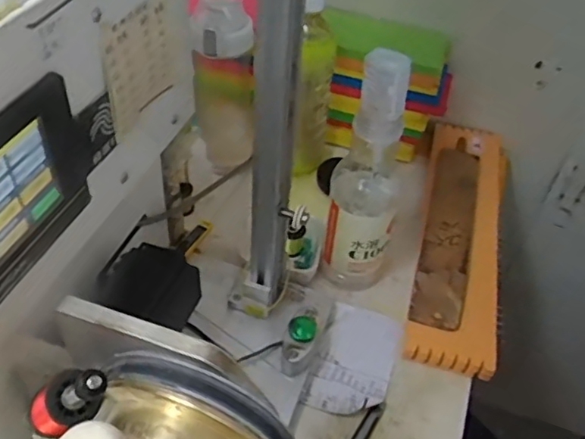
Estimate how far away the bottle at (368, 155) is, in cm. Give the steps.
Edges: (378, 48), (353, 288)
Real size ≈ 21.1 cm
Apparent size = √((378 - 353)² + (288 - 48)²) = 241 px
Focal length ≈ 590 px
Depth = focal length · real size / apparent size = 590 · 21.1 / 241 = 51.7 cm
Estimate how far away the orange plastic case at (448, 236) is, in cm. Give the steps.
Edges: (473, 129), (448, 370)
Real size ≈ 25.9 cm
Apparent size = √((473 - 448)² + (370 - 129)²) = 242 px
Depth = focal length · real size / apparent size = 590 · 25.9 / 242 = 63.1 cm
